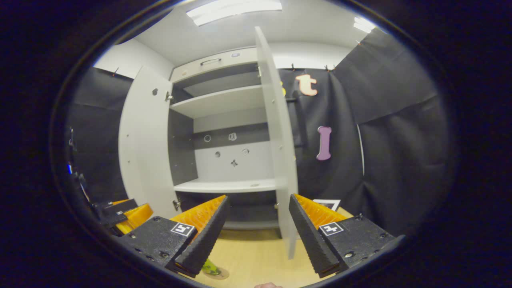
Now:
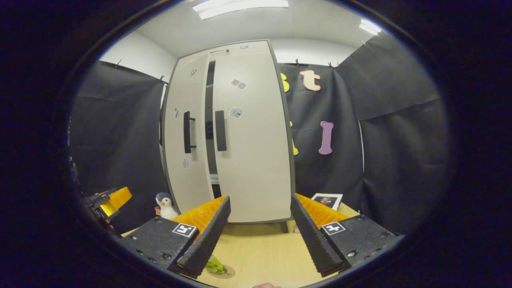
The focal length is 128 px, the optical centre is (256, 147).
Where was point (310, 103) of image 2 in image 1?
[307, 109]
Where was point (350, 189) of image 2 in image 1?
[350, 193]
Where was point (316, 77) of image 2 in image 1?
[312, 81]
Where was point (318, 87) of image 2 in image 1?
[315, 91]
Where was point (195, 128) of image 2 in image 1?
moved
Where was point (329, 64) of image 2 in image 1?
[326, 67]
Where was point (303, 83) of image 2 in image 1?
[300, 88]
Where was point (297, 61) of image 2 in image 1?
[292, 65]
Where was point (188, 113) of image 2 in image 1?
moved
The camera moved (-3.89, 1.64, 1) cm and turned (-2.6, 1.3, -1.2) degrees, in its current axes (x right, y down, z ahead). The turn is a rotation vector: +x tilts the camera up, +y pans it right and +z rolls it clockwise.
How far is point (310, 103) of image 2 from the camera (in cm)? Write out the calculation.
Same point in image 1: (307, 109)
Lens distortion: too large to triangulate
Depth ~ 89.5 cm
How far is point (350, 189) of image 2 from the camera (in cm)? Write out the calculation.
Same point in image 1: (350, 193)
Lens distortion: too large to triangulate
Depth ~ 86.8 cm
